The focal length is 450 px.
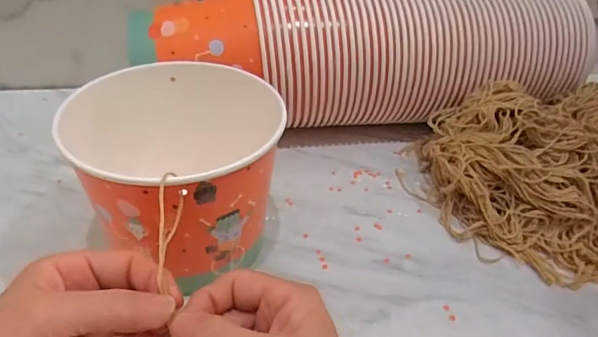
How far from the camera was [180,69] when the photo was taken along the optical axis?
0.398 m

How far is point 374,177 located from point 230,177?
240mm

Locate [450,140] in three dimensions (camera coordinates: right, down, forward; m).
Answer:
(0.158, -0.030, 0.474)

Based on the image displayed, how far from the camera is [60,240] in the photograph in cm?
40.9

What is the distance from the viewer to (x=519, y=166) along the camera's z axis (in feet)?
1.410

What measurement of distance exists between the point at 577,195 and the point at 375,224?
189 mm

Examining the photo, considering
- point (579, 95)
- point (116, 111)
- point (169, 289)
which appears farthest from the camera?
point (579, 95)

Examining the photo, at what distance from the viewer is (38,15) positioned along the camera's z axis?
1.846 ft

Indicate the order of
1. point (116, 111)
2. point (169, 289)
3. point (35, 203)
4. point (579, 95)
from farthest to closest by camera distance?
point (579, 95)
point (35, 203)
point (116, 111)
point (169, 289)

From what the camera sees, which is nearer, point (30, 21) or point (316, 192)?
point (316, 192)

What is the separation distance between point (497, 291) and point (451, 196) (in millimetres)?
105

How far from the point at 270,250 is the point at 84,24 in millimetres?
397

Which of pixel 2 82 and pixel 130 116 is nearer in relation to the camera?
pixel 130 116

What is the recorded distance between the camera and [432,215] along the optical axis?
0.458 metres

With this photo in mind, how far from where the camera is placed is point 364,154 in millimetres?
536

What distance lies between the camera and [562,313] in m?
0.373

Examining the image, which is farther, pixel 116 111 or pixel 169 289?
pixel 116 111

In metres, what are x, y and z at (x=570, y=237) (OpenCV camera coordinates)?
(0.251, 0.064, 0.420)

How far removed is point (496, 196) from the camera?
447 mm

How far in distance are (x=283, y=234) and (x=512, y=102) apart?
264 mm

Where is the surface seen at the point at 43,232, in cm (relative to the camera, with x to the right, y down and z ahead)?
(-23.4, 5.9, 41.5)

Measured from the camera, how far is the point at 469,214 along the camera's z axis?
0.448m

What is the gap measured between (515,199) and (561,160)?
5.9 centimetres
